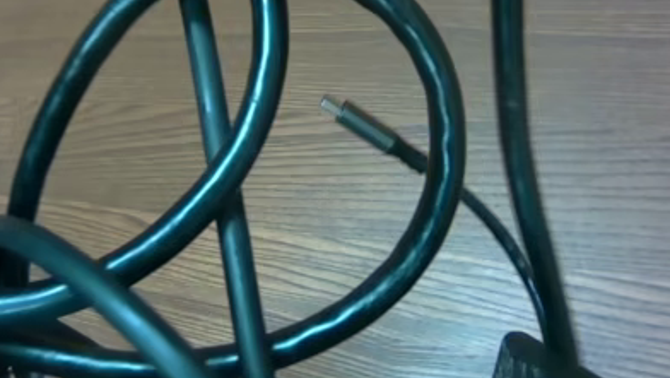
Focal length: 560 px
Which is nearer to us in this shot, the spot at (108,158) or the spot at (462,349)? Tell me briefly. Should be the spot at (462,349).
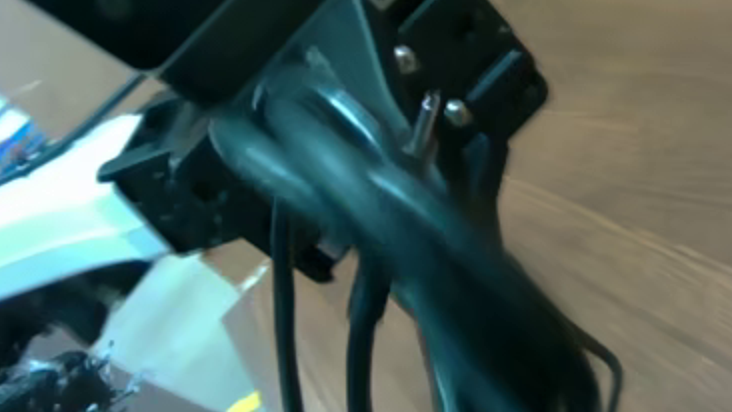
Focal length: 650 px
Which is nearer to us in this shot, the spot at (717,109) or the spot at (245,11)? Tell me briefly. Should be the spot at (245,11).
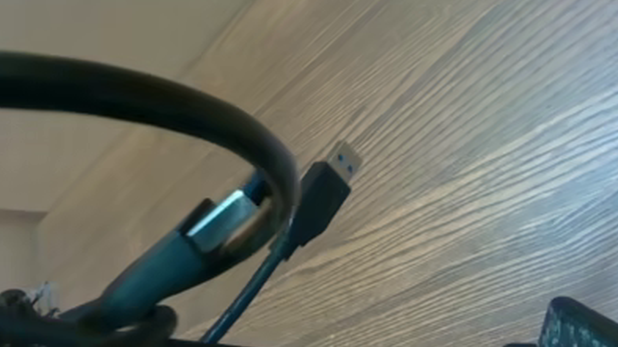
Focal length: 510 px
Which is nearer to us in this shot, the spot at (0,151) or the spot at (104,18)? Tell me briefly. Should be the spot at (104,18).
